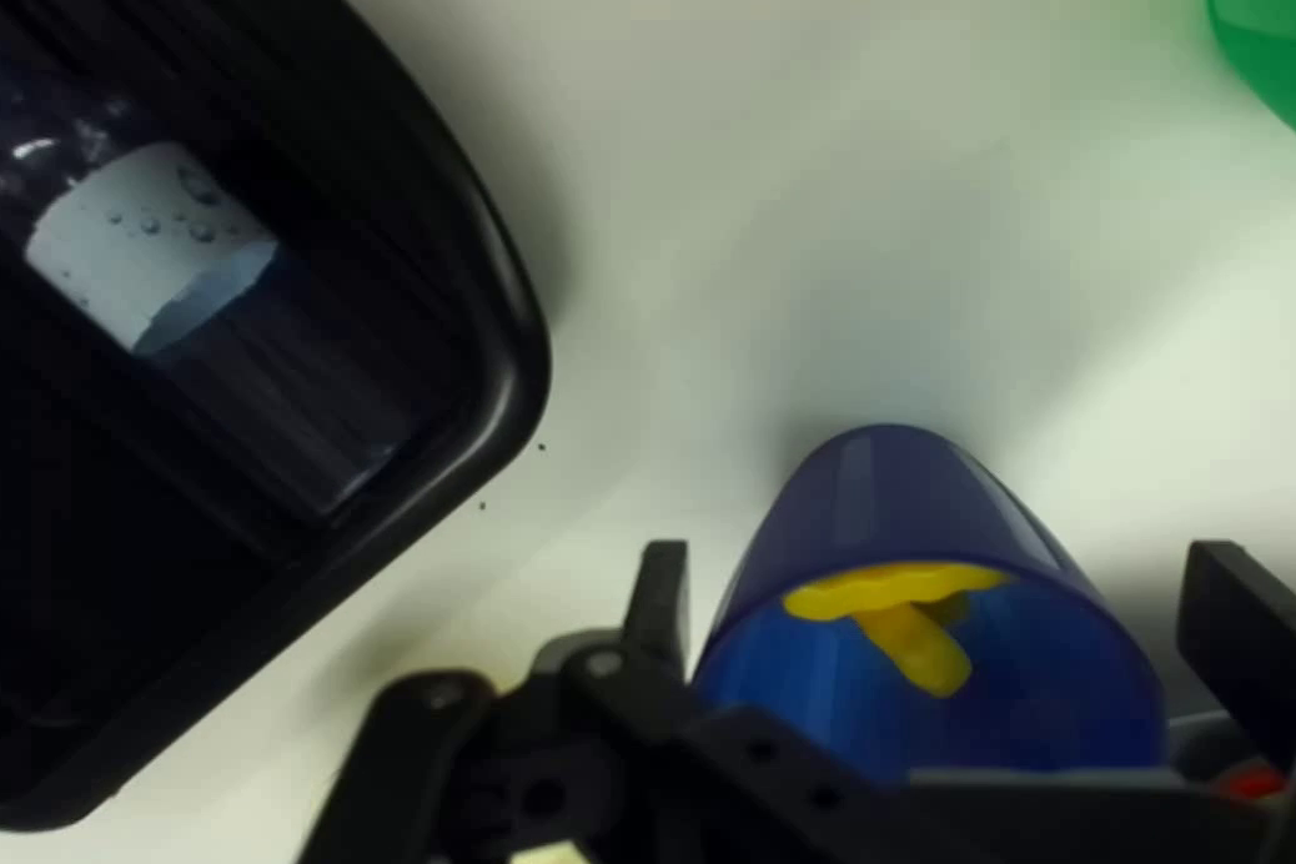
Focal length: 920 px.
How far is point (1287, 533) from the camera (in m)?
0.224
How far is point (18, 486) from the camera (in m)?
0.237
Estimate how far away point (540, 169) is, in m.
0.193
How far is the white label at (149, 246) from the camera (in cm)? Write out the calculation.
True size ≈ 3.4 cm
Opposite edges: (83, 313), (214, 182)
Size in pixels = √((214 − 83)² + (313 − 182)²) = 185 px
Depth = focal length × true size ÷ size in pixels = 920 × 3.4 ÷ 185 = 16.9 cm
